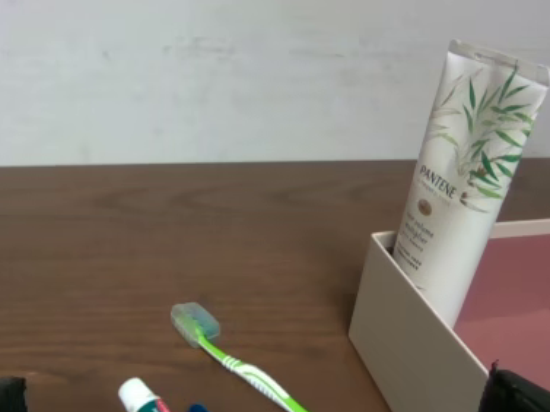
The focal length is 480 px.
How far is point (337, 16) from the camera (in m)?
0.556
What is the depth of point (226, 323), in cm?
36.4
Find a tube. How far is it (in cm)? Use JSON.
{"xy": [493, 85], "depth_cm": 22.8}
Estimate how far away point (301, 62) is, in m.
0.578
